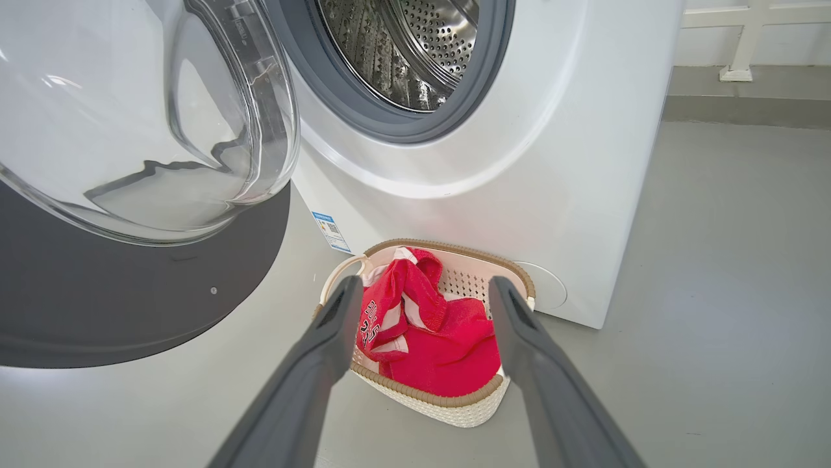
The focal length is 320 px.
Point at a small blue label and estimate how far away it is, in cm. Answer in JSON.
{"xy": [332, 230], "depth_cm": 72.2}
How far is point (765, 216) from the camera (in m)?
0.57
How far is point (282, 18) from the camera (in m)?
0.43
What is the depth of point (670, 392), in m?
0.40
